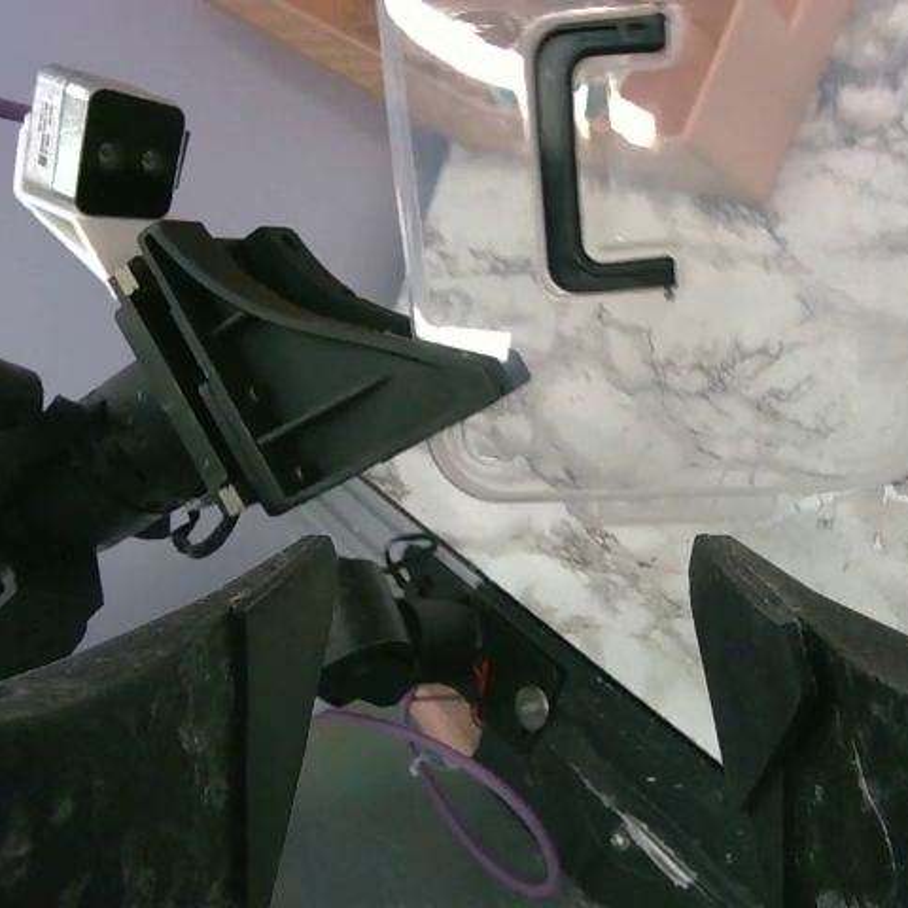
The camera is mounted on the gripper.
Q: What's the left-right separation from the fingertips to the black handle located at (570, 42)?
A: Right 0.6 in.
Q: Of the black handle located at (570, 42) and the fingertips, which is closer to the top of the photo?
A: The black handle located at (570, 42).
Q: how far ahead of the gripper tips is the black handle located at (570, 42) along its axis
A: 6.0 in.
